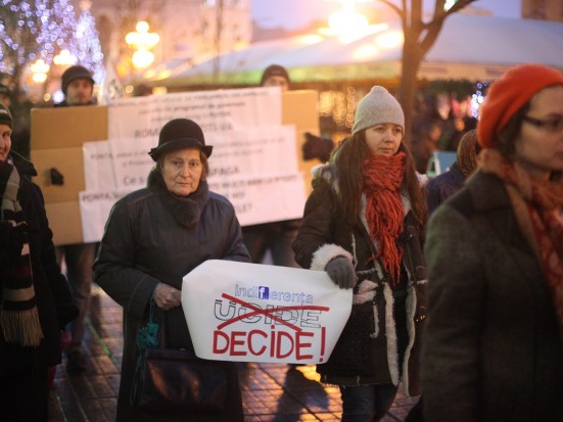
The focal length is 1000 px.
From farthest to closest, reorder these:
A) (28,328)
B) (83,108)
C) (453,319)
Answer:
(83,108), (28,328), (453,319)

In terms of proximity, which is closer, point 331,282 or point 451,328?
point 451,328

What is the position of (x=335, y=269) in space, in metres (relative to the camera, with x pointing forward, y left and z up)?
(4.53, -0.25, -0.27)

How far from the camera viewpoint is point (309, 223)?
4798mm

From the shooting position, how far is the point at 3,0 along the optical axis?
17.4 m

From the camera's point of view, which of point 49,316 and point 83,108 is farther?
point 83,108

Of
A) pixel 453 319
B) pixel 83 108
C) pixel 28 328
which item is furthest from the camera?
pixel 83 108

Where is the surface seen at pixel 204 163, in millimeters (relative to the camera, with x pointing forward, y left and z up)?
(4998, 385, 236)

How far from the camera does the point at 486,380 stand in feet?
9.80

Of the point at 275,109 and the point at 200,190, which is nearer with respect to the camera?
the point at 200,190

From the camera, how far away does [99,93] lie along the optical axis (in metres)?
11.5

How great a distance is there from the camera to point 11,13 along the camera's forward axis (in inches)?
694

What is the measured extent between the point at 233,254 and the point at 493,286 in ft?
7.14

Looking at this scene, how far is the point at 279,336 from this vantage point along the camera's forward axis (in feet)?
15.2

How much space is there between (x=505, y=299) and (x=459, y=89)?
11099mm

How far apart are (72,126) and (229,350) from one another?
3654mm

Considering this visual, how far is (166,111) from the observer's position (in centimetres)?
817

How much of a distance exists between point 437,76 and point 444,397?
421 inches

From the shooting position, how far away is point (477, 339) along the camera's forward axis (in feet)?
9.86

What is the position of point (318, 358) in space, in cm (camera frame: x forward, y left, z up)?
(464, -17, -69)

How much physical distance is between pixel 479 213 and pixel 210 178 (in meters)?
5.39

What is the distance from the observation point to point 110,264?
15.7ft

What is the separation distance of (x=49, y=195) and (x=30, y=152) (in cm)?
41
